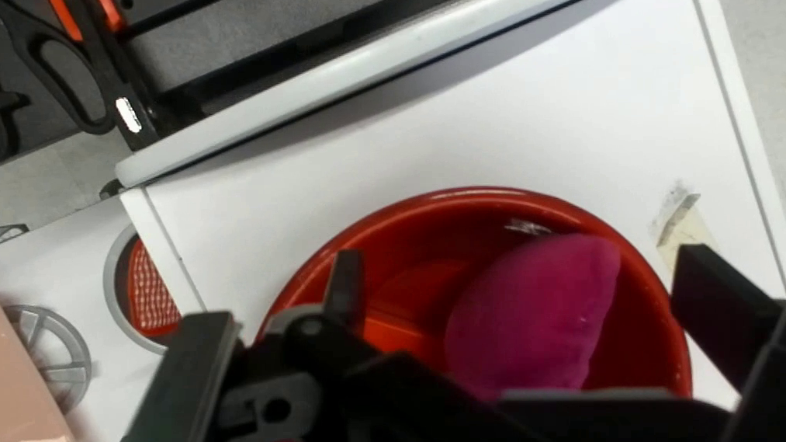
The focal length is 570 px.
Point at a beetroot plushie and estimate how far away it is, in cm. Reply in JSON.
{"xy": [524, 323], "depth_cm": 18.5}
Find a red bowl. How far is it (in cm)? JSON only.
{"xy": [431, 240], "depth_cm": 22.2}
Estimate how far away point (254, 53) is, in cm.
34.1
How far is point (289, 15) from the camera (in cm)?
34.0
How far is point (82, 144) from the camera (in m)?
0.988
